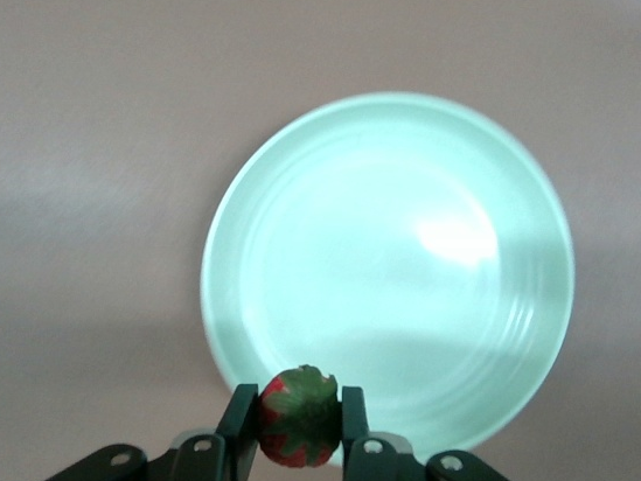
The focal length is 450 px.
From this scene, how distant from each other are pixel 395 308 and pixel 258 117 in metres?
0.134

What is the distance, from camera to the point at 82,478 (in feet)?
0.330

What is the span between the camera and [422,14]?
10.27 inches

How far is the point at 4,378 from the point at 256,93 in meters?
0.217

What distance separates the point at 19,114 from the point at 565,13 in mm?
315

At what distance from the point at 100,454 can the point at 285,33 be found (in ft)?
0.747

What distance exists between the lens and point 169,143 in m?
0.257

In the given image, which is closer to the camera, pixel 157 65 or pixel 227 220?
pixel 227 220

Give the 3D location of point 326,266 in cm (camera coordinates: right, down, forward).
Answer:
(0.3, 1.5, 25.6)

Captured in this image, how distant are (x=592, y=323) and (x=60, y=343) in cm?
31.5

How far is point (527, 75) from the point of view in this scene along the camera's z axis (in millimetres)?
264

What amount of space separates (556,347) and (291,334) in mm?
145

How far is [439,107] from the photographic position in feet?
0.773

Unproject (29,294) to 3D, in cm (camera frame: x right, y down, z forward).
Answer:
(-16.5, 3.1, 25.6)

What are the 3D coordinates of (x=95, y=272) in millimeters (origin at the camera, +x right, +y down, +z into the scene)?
(-128, 18, 257)

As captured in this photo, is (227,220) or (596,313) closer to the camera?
(227,220)

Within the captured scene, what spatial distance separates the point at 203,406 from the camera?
0.857 feet

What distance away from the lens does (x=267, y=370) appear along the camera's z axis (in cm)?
24.8

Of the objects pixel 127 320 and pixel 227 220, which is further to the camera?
pixel 127 320

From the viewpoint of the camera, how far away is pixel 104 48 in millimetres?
254

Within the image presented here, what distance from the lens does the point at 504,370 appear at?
0.830ft
